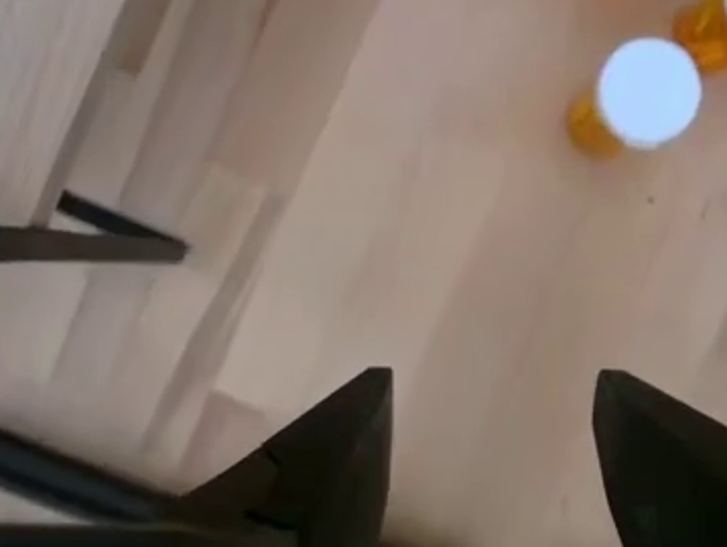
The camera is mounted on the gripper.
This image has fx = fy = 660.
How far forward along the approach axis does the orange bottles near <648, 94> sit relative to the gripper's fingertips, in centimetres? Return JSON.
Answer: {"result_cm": 18.8}
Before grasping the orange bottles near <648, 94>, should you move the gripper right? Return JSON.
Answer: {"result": true}
